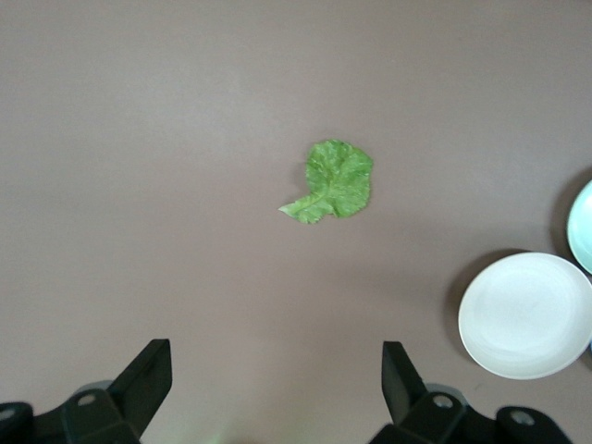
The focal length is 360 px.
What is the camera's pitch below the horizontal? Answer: about 80 deg
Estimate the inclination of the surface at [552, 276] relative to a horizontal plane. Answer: about 13 deg
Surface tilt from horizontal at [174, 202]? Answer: about 0 deg
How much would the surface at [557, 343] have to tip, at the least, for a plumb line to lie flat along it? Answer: about 62 deg
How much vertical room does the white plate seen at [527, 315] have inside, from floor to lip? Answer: about 1.8 cm
